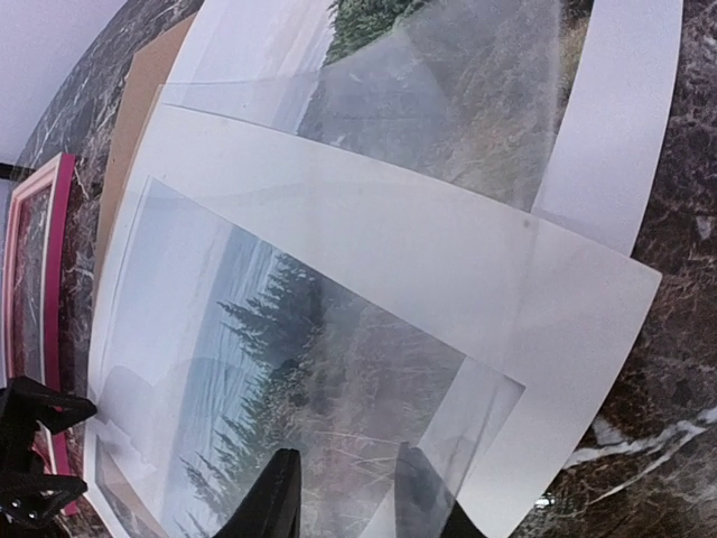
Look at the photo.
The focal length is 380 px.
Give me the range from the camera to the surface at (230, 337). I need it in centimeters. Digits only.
18.1
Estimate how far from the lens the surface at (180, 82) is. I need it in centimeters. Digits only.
22.9
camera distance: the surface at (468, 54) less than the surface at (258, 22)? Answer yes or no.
Yes.
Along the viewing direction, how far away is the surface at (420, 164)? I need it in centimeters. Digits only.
13.6
